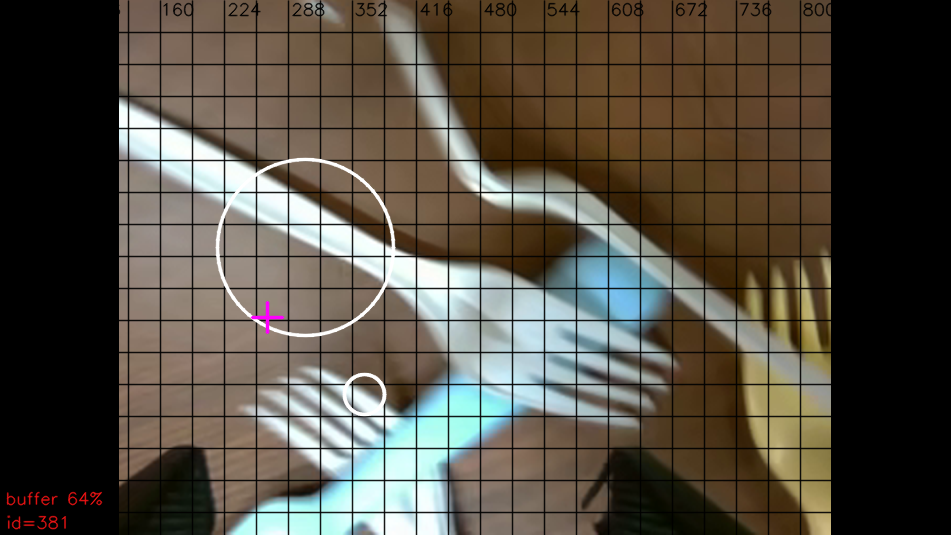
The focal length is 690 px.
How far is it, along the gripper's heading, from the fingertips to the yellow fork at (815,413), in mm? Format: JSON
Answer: {"estimate_mm": 50}
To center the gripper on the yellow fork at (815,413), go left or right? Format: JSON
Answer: {"estimate": "right"}
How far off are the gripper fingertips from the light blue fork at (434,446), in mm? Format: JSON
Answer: {"estimate_mm": 76}
